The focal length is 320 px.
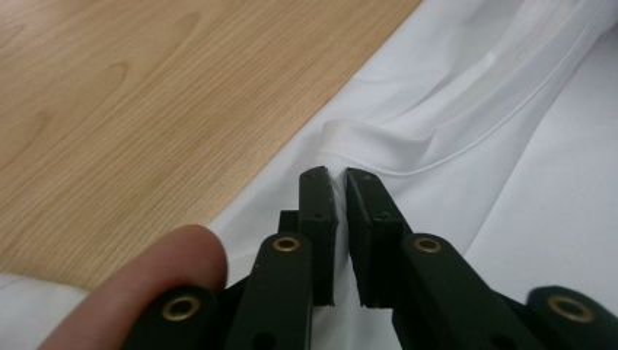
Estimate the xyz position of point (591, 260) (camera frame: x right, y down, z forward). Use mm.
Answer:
(112, 34, 125)

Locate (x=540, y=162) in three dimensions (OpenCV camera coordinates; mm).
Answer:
(100, -6, 136)

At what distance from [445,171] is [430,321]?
0.076 meters

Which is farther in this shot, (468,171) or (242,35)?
(242,35)

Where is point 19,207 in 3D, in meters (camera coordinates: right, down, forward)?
(-0.115, 0.013, 0.124)

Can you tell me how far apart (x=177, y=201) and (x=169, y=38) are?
96mm

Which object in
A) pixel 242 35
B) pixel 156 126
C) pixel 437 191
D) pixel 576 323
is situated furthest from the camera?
pixel 242 35

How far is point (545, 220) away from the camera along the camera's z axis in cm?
13.2

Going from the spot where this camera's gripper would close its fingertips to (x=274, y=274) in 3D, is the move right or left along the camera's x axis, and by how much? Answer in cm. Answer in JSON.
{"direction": "left", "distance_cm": 1.6}

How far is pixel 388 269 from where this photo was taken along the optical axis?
3.01 inches

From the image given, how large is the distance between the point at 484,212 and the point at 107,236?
14.5 centimetres

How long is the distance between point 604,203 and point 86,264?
0.212 meters

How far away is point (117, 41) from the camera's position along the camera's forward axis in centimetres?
16.6

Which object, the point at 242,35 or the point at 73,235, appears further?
the point at 242,35

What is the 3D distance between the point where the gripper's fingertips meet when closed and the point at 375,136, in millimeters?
27

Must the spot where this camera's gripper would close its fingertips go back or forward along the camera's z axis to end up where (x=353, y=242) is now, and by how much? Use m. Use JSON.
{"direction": "back", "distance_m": 0.025}

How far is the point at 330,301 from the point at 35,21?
21.2 centimetres

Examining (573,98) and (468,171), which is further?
(573,98)

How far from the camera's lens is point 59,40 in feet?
0.542

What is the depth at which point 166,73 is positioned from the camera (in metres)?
0.158

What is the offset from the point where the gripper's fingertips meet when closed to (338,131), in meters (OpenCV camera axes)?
(0.001, -0.023, 0.004)

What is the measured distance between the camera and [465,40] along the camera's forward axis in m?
0.172

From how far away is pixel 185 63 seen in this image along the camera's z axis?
162 mm

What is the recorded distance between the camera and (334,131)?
0.384 feet

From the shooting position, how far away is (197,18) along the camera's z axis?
17.7cm

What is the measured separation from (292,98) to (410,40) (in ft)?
0.239

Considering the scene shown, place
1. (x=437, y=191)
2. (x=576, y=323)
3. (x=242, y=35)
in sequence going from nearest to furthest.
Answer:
1. (x=576, y=323)
2. (x=437, y=191)
3. (x=242, y=35)
